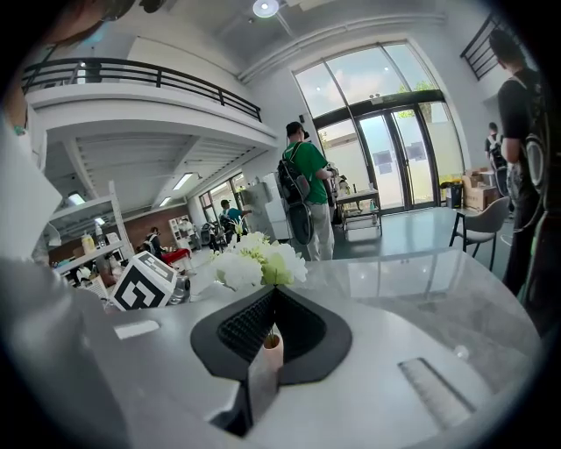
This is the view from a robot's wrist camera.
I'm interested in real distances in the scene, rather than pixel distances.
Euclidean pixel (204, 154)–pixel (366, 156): 3.8 m
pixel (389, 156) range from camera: 2.3 m
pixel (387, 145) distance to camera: 2.2 m
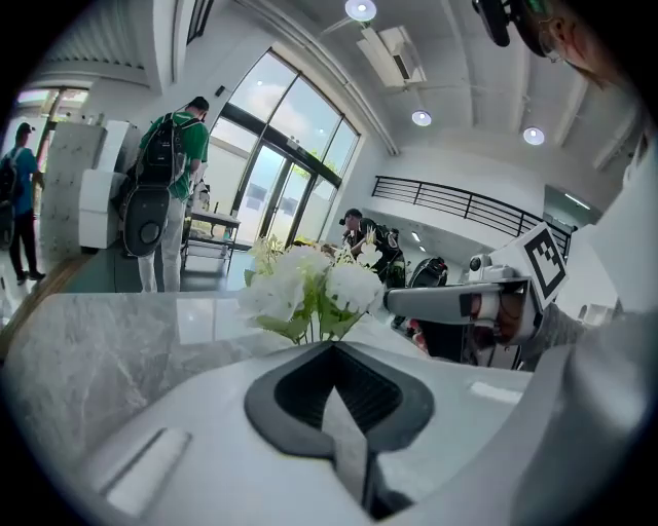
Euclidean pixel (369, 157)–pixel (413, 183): 1.6 m
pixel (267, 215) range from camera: 3.3 m
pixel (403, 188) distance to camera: 4.2 m
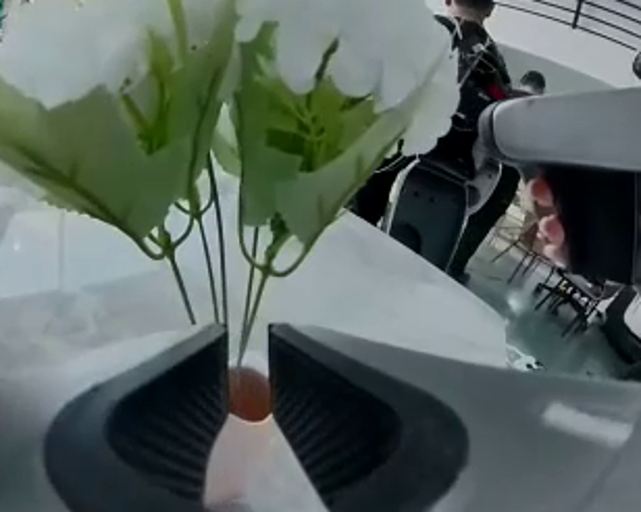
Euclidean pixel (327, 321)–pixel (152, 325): 0.2 m
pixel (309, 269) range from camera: 0.5 m
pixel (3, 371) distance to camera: 0.2 m
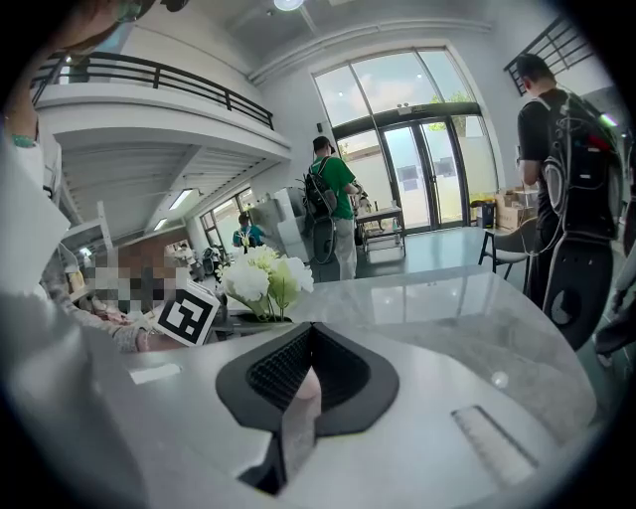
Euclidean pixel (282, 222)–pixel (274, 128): 2.3 m
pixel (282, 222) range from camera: 3.1 m
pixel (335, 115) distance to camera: 2.6 m
